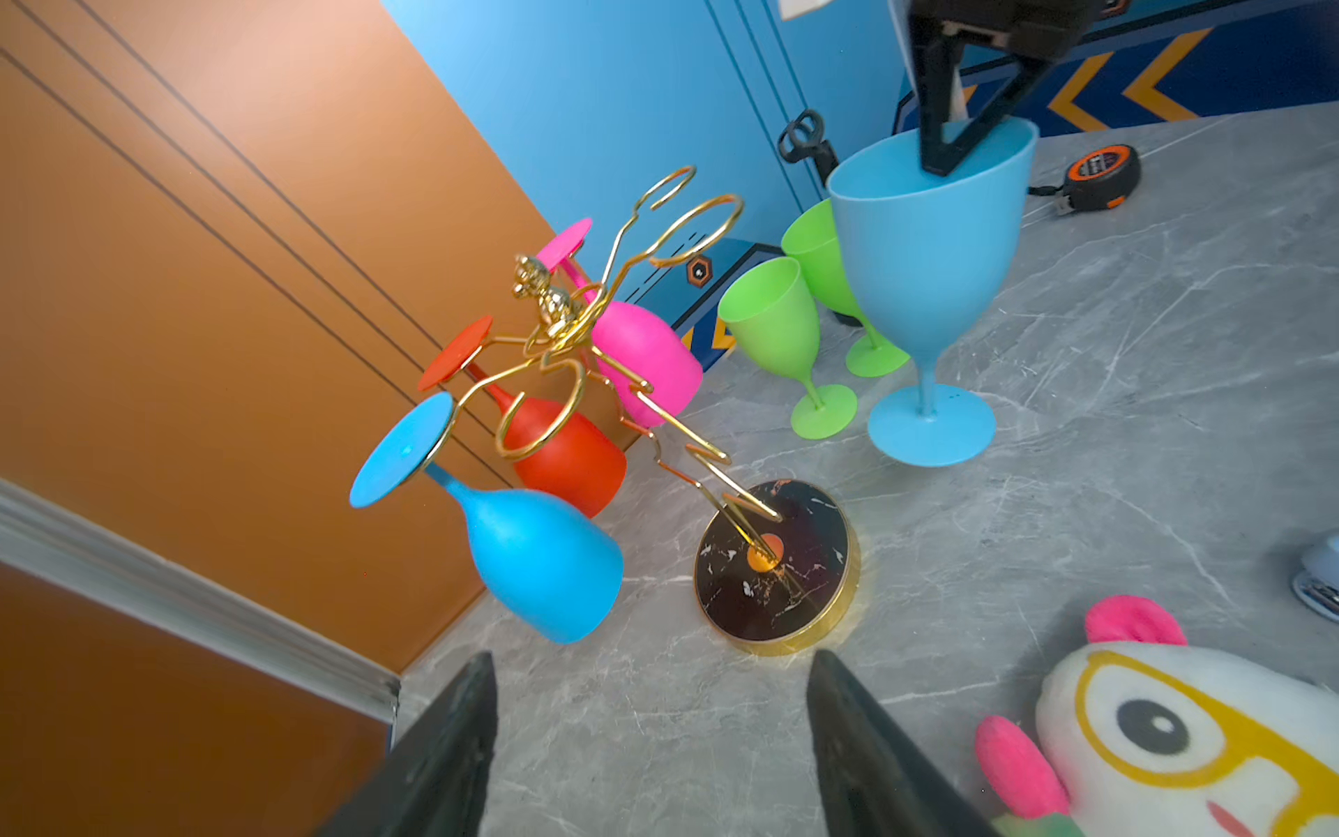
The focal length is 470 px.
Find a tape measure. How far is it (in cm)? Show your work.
Position in the image: (1099, 184)
Edge pixels: (1076, 161), (1104, 209)
Size in the image = sqrt((1104 - 1076)**2 + (209 - 161)**2) = 56 px
True size ~ 5.4 cm
Distance from the camera = focal length * true size / size in the image = 470 * 5.4 / 56 = 45.3 cm
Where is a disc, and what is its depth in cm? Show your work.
Position in the image: (774, 612)
Edge pixels: (709, 621), (845, 517)
Size in the image = sqrt((845 - 709)**2 + (621 - 517)**2) = 171 px
True size ~ 14.7 cm
Distance from the camera = focal length * true size / size in the image = 470 * 14.7 / 171 = 40.4 cm
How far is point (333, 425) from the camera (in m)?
0.584
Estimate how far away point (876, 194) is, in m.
0.267
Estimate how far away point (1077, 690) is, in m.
0.225
